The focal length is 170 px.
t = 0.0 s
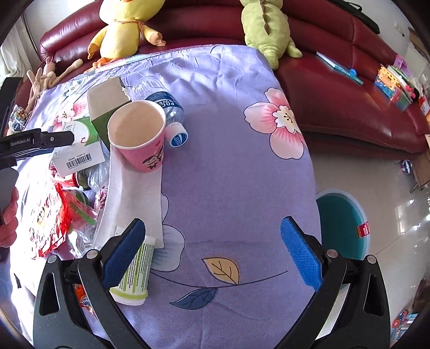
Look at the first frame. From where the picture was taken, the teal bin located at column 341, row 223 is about 0.321 m away.
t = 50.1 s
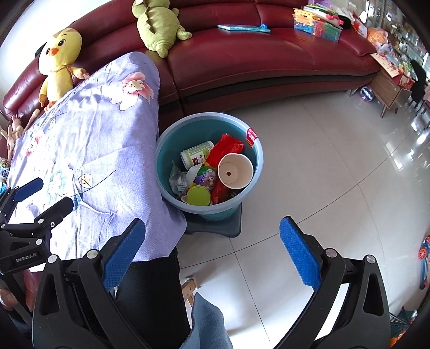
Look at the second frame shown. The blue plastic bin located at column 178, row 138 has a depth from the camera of 0.392 m.
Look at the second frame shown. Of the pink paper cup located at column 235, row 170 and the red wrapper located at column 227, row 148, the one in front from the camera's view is the pink paper cup.
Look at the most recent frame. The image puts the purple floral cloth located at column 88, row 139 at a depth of 0.301 m.
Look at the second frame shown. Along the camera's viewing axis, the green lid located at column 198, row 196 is 0.362 m out.
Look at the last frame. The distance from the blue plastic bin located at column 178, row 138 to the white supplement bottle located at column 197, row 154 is 0.063 m.
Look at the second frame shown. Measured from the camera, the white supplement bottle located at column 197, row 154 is 0.414 m away.
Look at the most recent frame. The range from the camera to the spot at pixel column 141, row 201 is 0.226 m.
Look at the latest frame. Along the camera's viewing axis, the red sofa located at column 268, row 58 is 0.572 m out.
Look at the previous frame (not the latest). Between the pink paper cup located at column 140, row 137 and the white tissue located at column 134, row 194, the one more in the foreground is the pink paper cup.
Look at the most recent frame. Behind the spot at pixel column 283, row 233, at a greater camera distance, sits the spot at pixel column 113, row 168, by 0.152 m.
